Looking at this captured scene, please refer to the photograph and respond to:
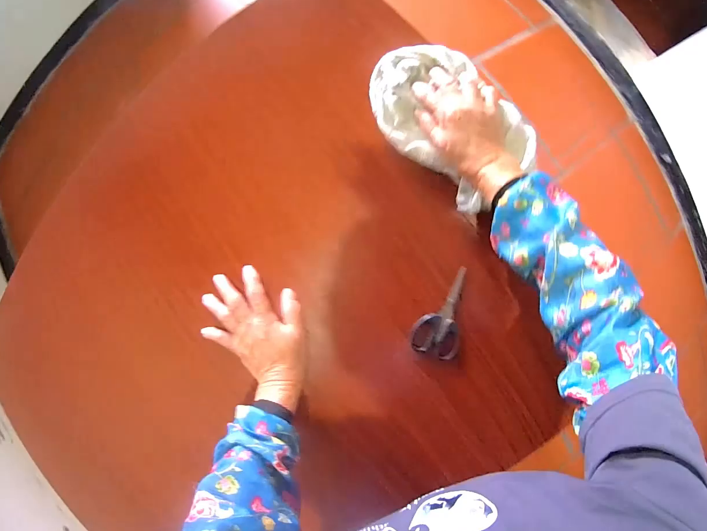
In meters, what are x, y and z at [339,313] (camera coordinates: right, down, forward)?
(-0.017, 0.060, 0.442)

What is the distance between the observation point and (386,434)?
44.7 centimetres

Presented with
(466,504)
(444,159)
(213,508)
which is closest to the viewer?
(466,504)

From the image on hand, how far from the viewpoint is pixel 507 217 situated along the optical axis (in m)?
0.330

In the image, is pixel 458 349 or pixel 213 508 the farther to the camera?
pixel 458 349

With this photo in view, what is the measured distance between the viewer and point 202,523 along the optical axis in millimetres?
226

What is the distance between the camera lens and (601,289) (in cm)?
24.3

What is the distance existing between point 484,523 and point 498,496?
0.111 ft

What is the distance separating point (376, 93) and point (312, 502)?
600 mm

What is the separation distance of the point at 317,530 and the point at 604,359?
1.702ft

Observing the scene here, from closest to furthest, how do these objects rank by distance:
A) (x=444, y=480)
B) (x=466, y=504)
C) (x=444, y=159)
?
(x=466, y=504), (x=444, y=159), (x=444, y=480)

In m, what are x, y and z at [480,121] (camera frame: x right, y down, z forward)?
(0.141, -0.161, 0.357)

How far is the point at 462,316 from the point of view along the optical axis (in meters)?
0.427

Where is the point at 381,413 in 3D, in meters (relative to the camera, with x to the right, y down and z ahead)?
(0.038, 0.196, 0.445)

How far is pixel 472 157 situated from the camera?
1.184 feet

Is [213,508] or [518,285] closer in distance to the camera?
[213,508]

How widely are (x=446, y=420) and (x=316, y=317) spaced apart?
0.223m

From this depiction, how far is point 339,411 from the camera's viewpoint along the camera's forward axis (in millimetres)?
453

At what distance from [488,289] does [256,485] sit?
1.149 ft

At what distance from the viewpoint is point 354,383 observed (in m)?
0.446

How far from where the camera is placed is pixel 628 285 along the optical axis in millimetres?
234

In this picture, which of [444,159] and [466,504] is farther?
[444,159]

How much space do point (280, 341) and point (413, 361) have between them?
0.552ft
